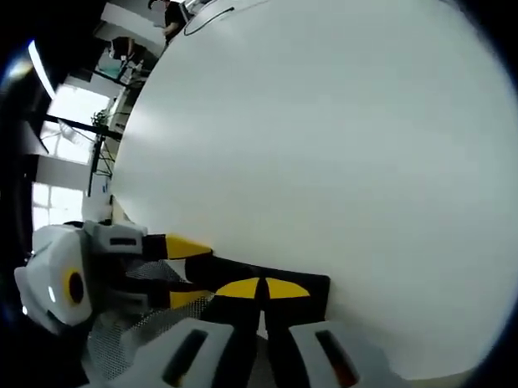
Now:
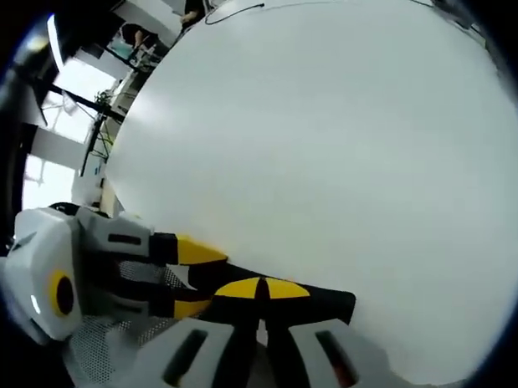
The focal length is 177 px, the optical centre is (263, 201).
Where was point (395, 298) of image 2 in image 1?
[379, 281]
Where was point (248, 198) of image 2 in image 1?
[229, 193]
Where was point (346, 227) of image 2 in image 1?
[317, 210]
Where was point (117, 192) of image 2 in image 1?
[124, 207]
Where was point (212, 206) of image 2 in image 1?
[201, 205]
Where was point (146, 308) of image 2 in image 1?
[145, 300]
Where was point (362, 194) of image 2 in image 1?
[331, 176]
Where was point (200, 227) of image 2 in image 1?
[193, 225]
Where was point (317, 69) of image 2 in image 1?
[284, 62]
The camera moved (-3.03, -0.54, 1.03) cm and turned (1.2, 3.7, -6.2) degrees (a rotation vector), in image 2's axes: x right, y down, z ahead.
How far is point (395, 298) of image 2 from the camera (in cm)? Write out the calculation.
In image 1: (379, 281)
Lens distortion: too large to triangulate
Depth by eye ≈ 9.1 cm
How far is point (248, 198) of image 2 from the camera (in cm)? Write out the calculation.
In image 1: (229, 193)
Lens distortion: small
Without the rotation = (229, 193) rotated by (-1.2, -3.7, 6.2) degrees = (218, 192)
Disparity in x = 218 − 248 = -30 px
Pixels from centre = 218 − 263 = -45 px
Depth = (focal length × move right − pixels from centre × move ahead) ÷ disparity = (177 × (-3.03) − (-45) × 1.03) ÷ (-30) = (-536.31 − (-46.35)) ÷ (-30) = -489.96 ÷ (-30) = 16.3 cm
